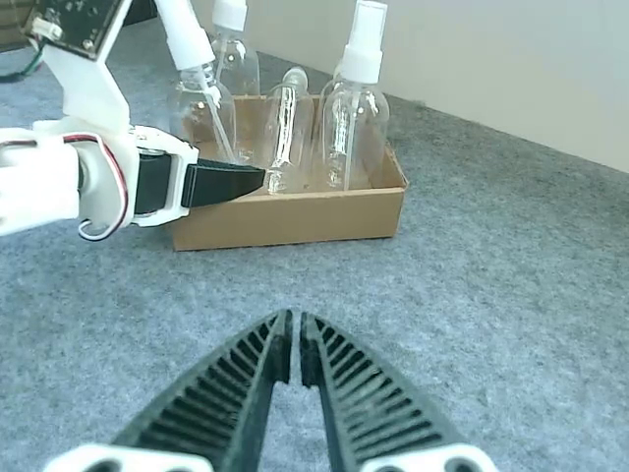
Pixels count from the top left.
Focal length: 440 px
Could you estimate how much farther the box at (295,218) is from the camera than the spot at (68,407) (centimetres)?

~7.7 centimeters

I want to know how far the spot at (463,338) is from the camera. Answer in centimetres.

~25.0 centimeters

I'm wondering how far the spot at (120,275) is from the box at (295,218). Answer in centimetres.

~11.3 centimeters

